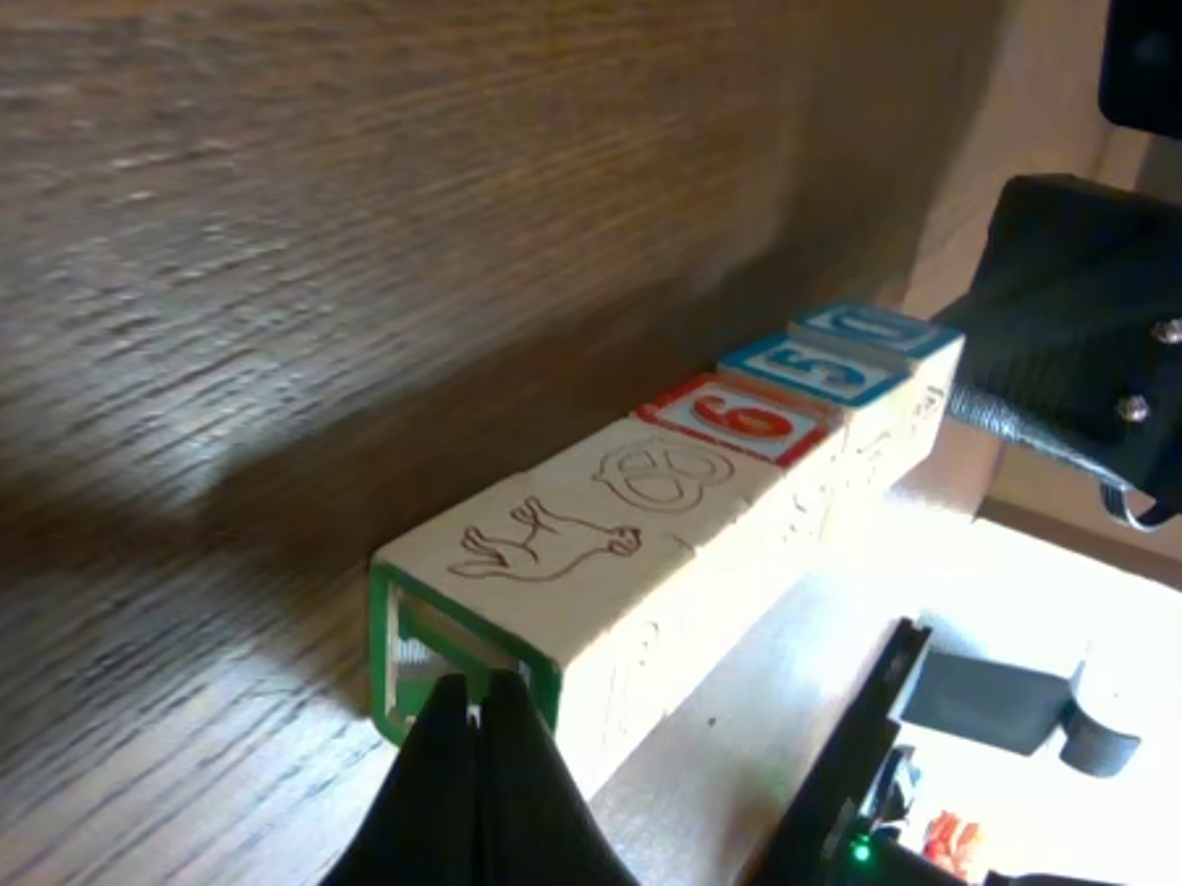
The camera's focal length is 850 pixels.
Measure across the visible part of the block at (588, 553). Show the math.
Physical span ~ 4.0 cm
Opposite edges: (541, 464), (671, 709)
Apparent span = sqrt((671 - 541)**2 + (709 - 464)**2) = 277 px
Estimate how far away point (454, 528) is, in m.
0.114
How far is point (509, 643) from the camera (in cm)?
9.6
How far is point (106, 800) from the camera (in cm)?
8.7
